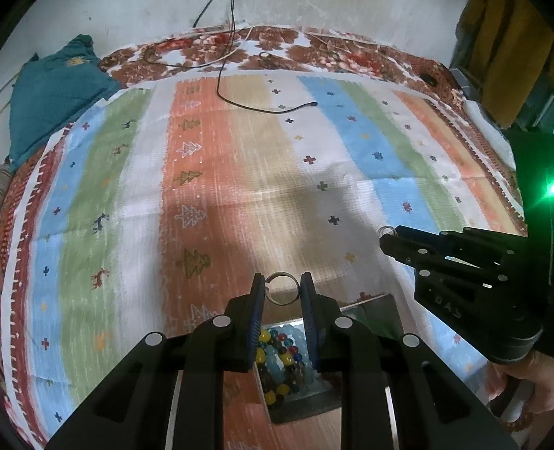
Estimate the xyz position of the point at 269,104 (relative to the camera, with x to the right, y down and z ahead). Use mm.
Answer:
(-17, -249, 414)

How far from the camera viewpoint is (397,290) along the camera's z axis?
253 mm

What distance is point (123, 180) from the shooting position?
0.283 m

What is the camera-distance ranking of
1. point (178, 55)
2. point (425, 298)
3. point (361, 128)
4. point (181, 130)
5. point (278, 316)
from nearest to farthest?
point (425, 298) → point (278, 316) → point (181, 130) → point (361, 128) → point (178, 55)

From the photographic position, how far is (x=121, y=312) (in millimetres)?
197

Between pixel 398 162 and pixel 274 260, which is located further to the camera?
pixel 398 162

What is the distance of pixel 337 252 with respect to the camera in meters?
0.275

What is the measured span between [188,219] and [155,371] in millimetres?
239

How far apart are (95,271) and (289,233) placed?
0.267 m

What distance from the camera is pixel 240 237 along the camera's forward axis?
0.883ft

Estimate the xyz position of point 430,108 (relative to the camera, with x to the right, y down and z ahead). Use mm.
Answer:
(548, -421, 581)

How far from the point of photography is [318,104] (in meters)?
0.439

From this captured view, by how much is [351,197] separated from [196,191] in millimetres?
222

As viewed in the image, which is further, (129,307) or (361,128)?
(361,128)

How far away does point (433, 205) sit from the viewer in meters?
0.339

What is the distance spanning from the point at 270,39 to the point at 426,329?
2.946 feet

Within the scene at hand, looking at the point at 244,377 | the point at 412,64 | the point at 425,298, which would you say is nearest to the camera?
the point at 425,298

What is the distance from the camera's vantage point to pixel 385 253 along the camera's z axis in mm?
168

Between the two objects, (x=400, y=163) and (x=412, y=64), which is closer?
(x=400, y=163)

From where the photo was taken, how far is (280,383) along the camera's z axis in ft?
0.605

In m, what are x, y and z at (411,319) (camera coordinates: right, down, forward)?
(0.172, 0.121, 0.231)

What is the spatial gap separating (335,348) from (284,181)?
273 millimetres

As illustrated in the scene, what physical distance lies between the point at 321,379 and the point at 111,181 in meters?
0.401
